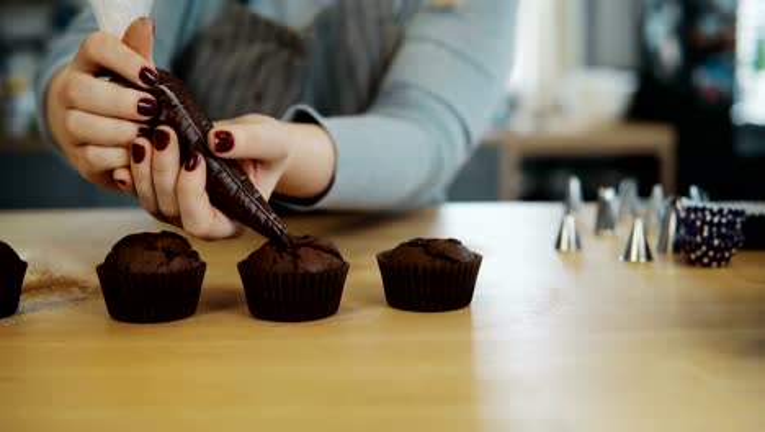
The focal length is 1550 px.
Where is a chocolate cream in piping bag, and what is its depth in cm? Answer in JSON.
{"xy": [218, 169], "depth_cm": 101.3}
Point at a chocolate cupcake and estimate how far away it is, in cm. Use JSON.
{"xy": [295, 280], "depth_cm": 96.4}
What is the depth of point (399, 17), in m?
1.466
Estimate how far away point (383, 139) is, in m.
1.234
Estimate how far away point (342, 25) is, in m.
1.462
